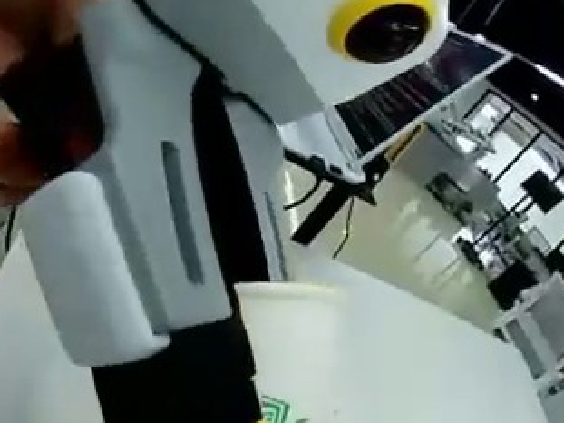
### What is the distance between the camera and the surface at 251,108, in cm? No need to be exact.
11

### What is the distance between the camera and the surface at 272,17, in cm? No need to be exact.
7

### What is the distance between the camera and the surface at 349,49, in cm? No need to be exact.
9

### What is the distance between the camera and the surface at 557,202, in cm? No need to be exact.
303

